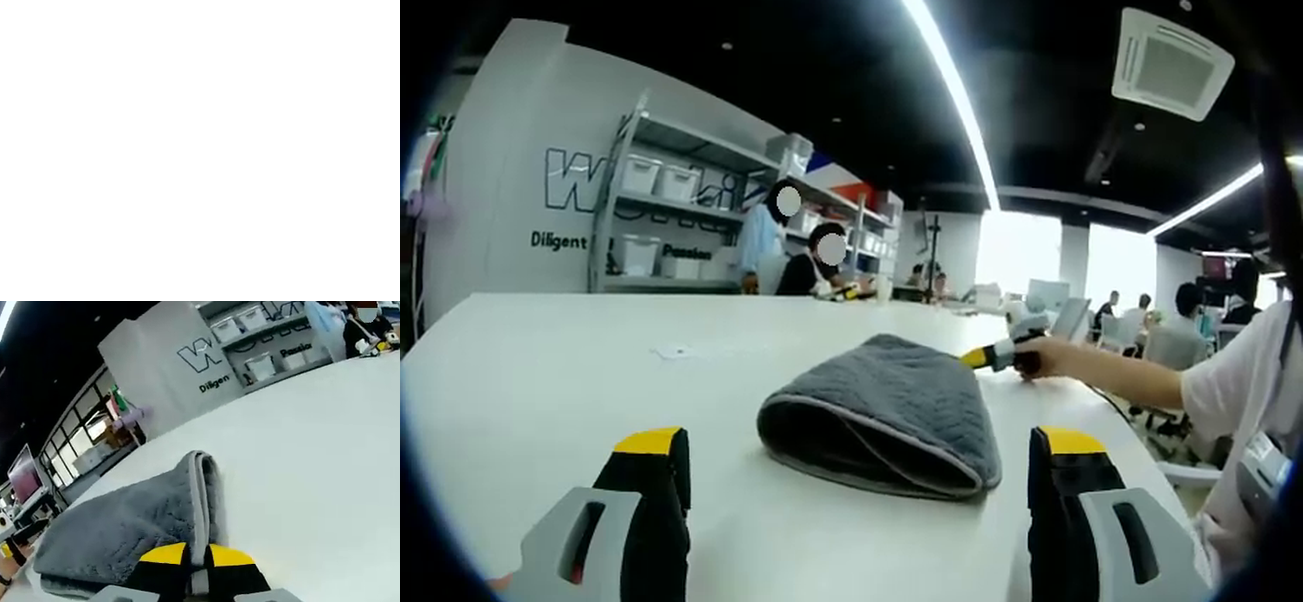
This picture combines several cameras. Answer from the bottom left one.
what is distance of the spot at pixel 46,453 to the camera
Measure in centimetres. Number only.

470.6

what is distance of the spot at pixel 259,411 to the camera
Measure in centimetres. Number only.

47.2

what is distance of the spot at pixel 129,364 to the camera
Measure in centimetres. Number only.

250.3

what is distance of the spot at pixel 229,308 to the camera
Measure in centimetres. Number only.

191.5

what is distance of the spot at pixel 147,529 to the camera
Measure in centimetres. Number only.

15.4

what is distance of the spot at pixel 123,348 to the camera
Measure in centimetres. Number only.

240.5

